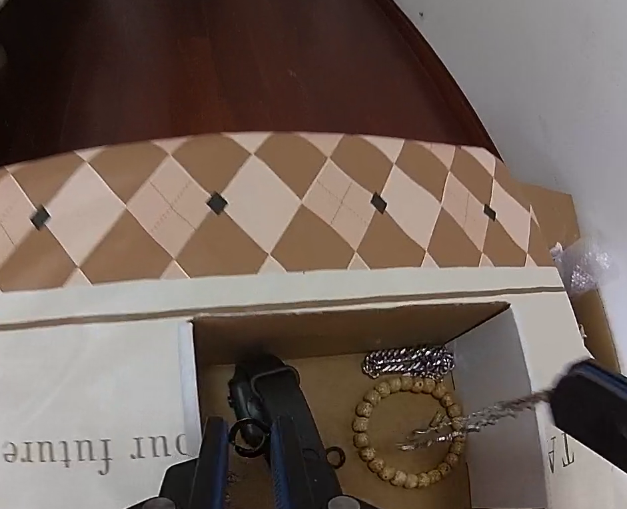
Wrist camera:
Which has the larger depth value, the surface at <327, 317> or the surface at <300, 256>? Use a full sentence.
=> Of the surface at <327, 317> and the surface at <300, 256>, the more remote from the camera is the surface at <300, 256>.
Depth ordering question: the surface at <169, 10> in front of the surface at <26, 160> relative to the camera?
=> no
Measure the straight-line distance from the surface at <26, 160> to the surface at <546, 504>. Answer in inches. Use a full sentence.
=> The actual distance between the surface at <26, 160> and the surface at <546, 504> is close to 40 inches.
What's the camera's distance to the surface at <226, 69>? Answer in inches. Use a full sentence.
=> The estimated depth of the surface at <226, 69> from the camera is 41 inches.
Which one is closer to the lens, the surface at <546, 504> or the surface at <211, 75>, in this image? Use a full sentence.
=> From the camera's viewpoint, the closer of the surface at <546, 504> and the surface at <211, 75> is the surface at <546, 504>.
